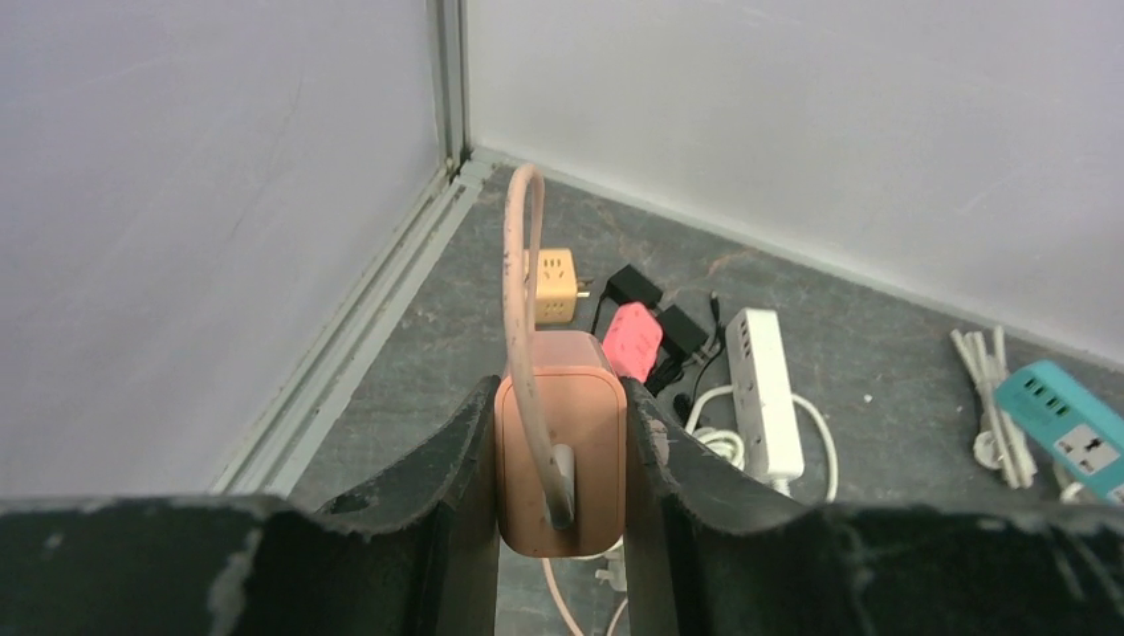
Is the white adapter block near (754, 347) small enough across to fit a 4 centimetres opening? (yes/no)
no
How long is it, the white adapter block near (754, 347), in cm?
I'd say 15.6 centimetres.
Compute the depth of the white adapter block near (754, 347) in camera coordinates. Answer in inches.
Around 20.4 inches.
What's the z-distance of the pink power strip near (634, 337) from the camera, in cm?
Its depth is about 52.0 centimetres.
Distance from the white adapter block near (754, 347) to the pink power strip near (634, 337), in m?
Straight line: 0.109 metres.
